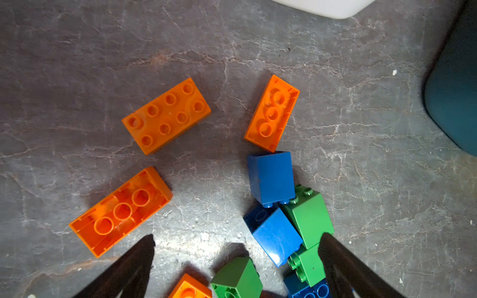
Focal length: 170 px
If I poke the left side of the orange brick at x=123, y=210, as seen in the image, does it move closer to the blue lego at x=270, y=170? Yes.
To centre the orange brick at x=123, y=210, which direction would be productive to pan, left or right? Left.
With y measured upward from the image's bottom edge, which of the green brick at x=236, y=281 or the blue lego at x=270, y=170 comes first when sorting by y ascending? The green brick.
